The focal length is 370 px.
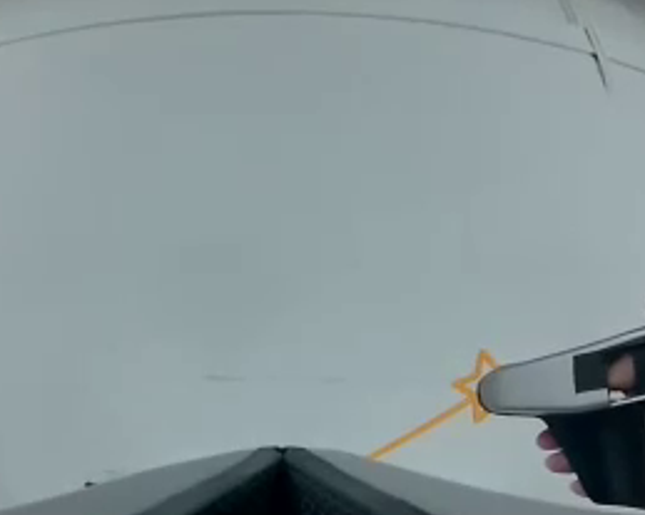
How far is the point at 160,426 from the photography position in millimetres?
779

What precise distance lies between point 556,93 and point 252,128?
3.250ft

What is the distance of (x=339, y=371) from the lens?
0.85 meters

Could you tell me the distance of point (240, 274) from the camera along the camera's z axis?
0.88 m

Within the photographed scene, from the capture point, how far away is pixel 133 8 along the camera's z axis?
1051 millimetres

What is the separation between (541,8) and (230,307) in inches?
61.77

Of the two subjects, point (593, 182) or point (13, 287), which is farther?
point (593, 182)

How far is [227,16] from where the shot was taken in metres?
1.06

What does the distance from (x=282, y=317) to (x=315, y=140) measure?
0.47 metres

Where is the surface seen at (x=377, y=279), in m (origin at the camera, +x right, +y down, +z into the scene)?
(0.133, 0.054, 0.909)

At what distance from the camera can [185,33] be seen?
103.5 cm

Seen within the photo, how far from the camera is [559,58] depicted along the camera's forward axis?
1.15m

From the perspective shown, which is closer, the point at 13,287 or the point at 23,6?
the point at 13,287

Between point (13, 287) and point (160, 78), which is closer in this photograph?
point (13, 287)

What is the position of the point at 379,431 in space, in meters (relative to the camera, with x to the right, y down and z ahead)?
(0.138, 0.402, 0.822)

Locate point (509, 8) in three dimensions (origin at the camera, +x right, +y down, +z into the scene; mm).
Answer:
(704, -912, 1190)

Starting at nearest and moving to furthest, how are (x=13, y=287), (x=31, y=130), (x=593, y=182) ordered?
1. (x=13, y=287)
2. (x=31, y=130)
3. (x=593, y=182)

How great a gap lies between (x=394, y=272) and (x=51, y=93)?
3.822 feet

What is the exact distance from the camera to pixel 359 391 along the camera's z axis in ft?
2.76

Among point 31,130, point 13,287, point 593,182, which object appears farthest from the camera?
point 593,182

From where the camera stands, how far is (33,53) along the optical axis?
0.98m

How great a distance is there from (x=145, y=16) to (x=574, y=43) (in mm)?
1522

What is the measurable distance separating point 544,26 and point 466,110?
0.59 m
